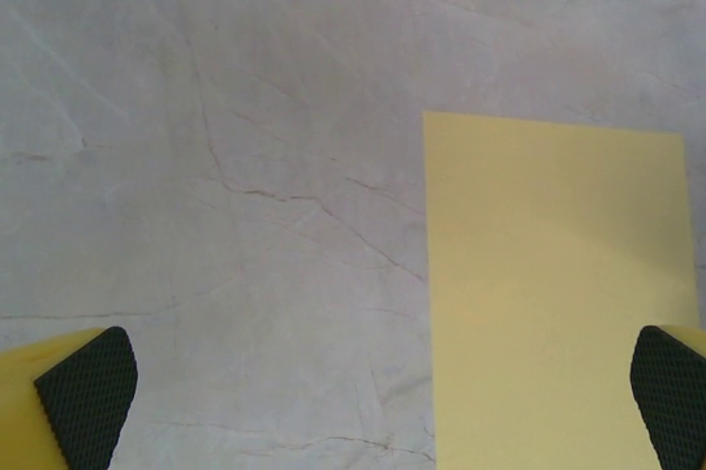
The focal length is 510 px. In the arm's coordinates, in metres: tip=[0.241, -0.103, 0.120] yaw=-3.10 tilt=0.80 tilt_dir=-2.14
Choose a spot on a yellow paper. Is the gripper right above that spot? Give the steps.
Yellow paper: pixel (559, 229)
Going straight down, the gripper lands at: (231, 303)
Error right in the image: about 0.164 m
Error up in the image: about 0.027 m
Image right, in the arm's axes = (cos(yaw), sin(yaw)) = (cos(-3.10), sin(-3.10)) = (-0.999, -0.042)
Image up, in the arm's axes = (-sin(yaw), cos(yaw)) = (0.042, -0.999)
Move = error right * image right + error up * image up = 0.164 * (-0.999, -0.042) + 0.027 * (0.042, -0.999) = (-0.163, -0.034) m
Goal = tip + move = (0.241, -0.103) + (-0.163, -0.034) = (0.078, -0.137) m
Length of the move = sqrt((-0.163)^2 + (-0.034)^2) = 0.167 m
Lined up (within 0.02 m)? 0.167 >= 0.02, so no
